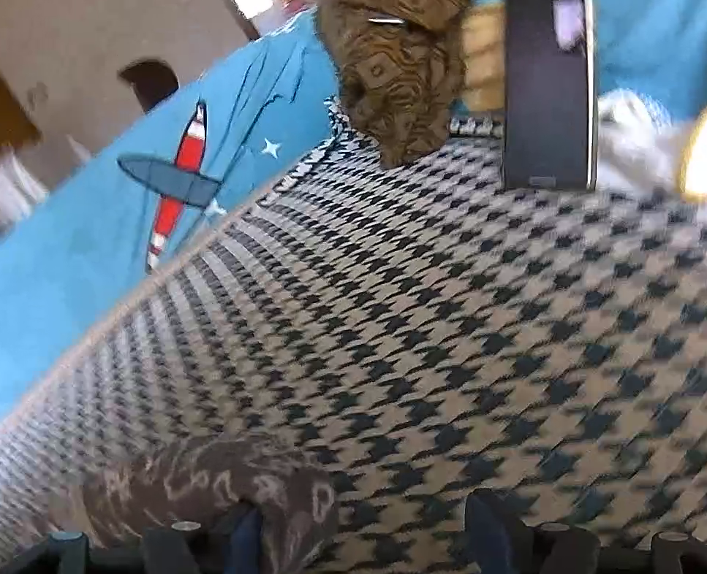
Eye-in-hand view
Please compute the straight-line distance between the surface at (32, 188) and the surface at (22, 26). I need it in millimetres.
2535

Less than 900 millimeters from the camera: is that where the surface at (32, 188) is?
no

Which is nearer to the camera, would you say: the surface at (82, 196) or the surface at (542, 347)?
surface at (542, 347)

